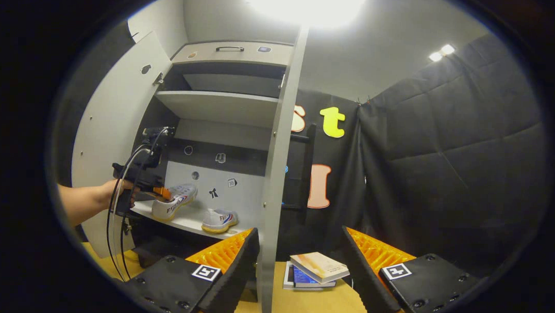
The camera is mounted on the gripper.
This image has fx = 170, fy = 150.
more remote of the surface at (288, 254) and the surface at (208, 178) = the surface at (288, 254)
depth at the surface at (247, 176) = 71.0 cm
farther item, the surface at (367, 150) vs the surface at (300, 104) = the surface at (300, 104)
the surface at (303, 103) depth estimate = 127.3 cm
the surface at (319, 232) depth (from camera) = 102.1 cm
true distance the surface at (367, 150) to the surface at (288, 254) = 101.7 cm
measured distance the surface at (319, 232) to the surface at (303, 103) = 113.3 cm
